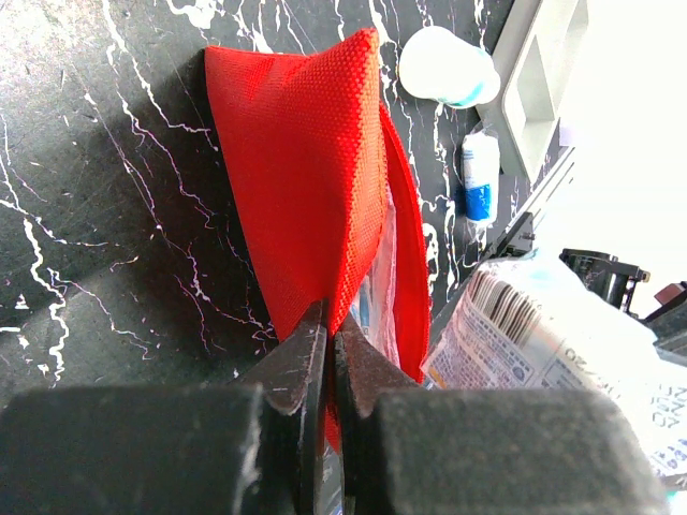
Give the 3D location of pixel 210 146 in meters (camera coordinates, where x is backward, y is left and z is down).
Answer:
(-0.206, 0.061, -0.056)

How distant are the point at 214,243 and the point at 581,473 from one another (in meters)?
0.207

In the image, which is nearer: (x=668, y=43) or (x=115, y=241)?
(x=115, y=241)

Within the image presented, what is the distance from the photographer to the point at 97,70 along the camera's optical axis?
0.532ft

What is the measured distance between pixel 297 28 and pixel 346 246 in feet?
0.557

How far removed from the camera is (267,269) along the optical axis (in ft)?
0.547

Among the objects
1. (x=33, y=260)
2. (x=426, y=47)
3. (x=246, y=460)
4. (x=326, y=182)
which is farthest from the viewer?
(x=426, y=47)

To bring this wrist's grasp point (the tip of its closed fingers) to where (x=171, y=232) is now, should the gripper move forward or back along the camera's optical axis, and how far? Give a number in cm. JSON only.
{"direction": "forward", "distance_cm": 5.0}

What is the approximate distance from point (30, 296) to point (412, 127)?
274 mm

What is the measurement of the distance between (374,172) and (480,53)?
9.56 inches

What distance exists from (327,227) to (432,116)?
269 millimetres

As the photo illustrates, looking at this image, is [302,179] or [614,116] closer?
[302,179]

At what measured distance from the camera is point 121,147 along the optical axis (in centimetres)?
17.5

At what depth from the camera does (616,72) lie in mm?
574

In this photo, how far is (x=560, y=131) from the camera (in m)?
0.651

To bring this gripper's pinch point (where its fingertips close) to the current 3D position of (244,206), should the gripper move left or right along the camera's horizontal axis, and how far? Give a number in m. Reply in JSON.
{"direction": "left", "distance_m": 0.035}

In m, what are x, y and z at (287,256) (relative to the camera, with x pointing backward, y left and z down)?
(-0.149, 0.017, -0.001)

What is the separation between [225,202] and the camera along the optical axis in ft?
0.718

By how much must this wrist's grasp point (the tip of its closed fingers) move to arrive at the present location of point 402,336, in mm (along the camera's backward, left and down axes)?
(-32, -30, 14)

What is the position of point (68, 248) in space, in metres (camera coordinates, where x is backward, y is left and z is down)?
(-0.168, 0.108, -0.005)

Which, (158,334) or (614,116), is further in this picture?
(614,116)

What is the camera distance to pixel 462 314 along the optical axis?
0.120 metres

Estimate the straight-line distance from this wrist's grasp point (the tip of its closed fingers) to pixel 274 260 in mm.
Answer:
30

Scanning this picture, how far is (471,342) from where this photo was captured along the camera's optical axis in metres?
0.116

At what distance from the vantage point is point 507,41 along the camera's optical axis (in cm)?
40.0

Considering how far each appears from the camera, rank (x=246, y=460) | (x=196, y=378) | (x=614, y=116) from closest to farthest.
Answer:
1. (x=246, y=460)
2. (x=196, y=378)
3. (x=614, y=116)

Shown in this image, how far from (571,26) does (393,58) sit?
32.9 cm
